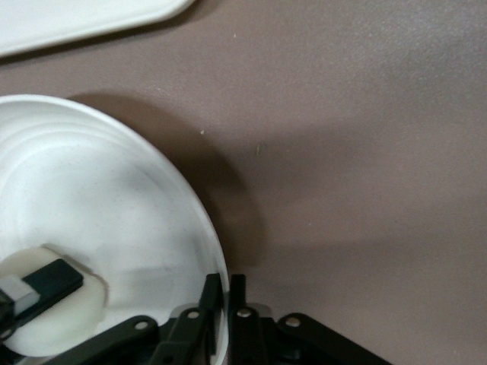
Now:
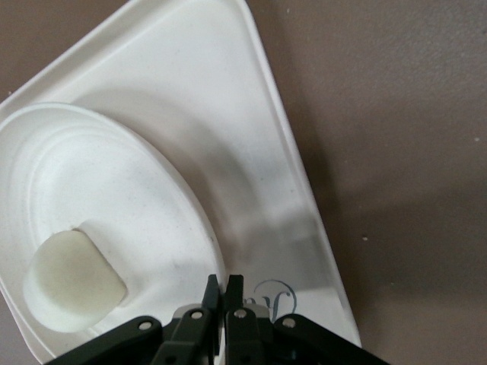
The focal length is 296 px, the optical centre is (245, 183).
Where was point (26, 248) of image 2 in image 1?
out of view
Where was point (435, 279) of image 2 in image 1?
out of view
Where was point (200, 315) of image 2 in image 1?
on the gripper
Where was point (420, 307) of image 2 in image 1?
out of view
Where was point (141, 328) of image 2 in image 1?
on the gripper
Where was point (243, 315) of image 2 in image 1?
on the gripper
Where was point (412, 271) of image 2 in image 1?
out of view
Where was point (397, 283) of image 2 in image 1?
out of view
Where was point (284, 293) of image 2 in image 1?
out of view
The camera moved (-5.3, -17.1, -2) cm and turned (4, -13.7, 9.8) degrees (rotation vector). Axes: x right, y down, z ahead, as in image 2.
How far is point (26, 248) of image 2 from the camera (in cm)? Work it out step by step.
In image 1: out of view, so can't triangulate
Estimated depth ~ 22.5 cm
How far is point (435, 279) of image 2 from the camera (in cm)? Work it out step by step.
In image 1: out of view, so can't triangulate
Estimated depth ~ 12.8 cm
